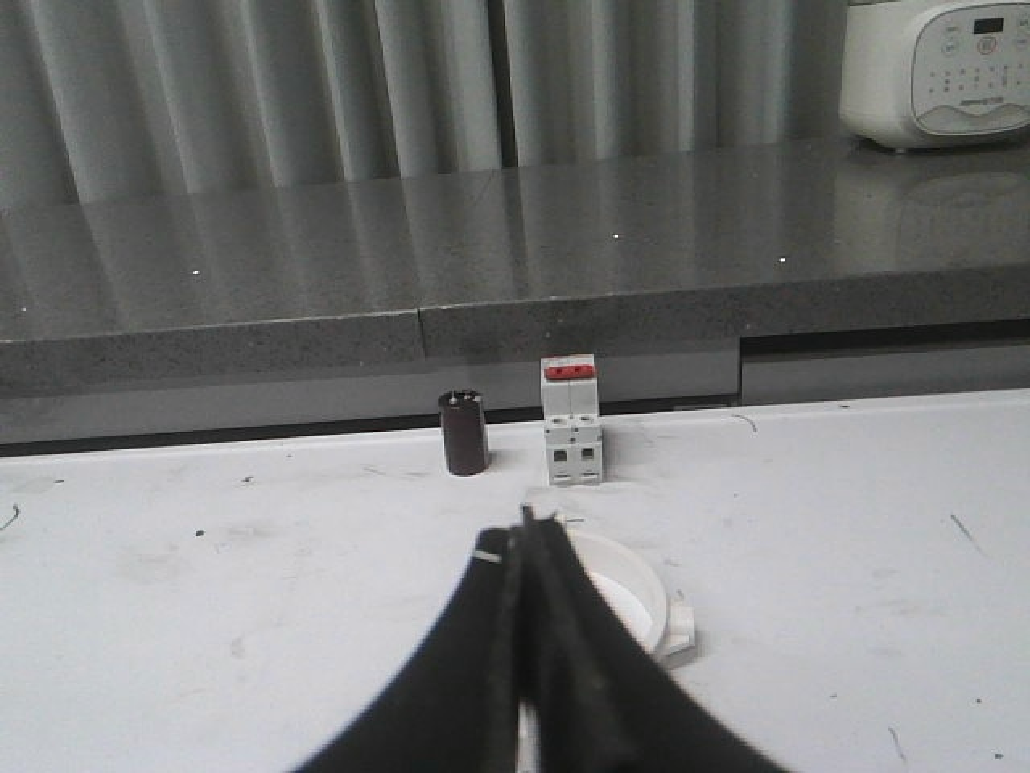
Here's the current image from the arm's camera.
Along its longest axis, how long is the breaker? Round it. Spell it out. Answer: three inches
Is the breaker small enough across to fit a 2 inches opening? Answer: yes
